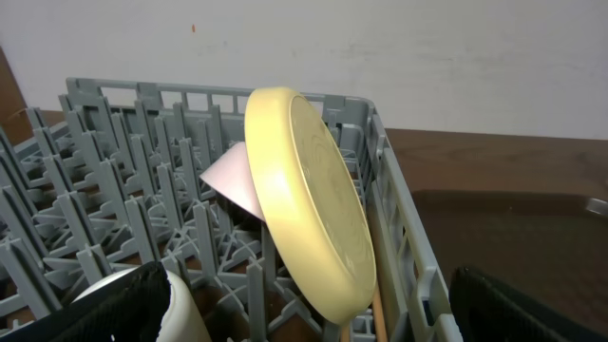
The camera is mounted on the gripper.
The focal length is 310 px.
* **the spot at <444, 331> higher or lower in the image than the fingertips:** lower
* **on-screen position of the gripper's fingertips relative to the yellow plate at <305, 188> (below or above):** below
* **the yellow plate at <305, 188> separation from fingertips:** 7.4 centimeters
